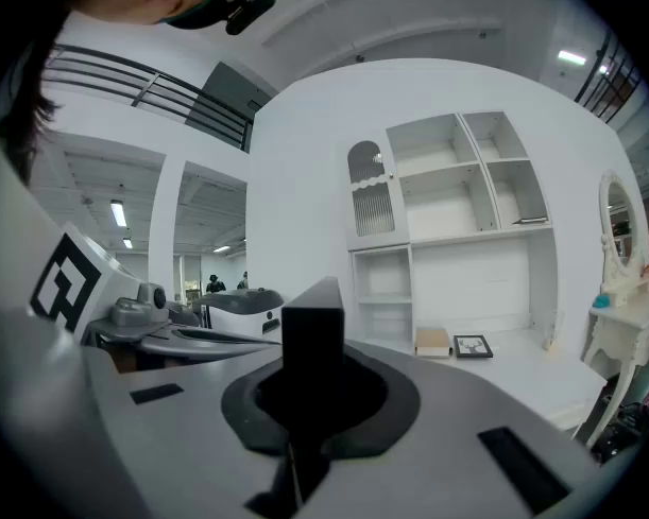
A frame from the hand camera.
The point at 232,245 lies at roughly 4.55 meters from the camera.
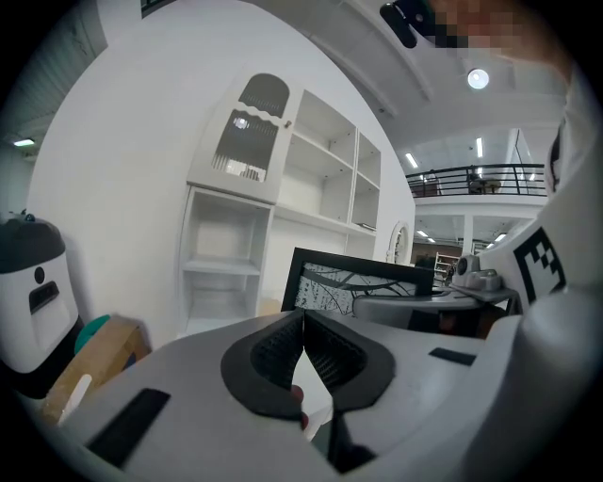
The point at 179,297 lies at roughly 0.35 meters from the camera.
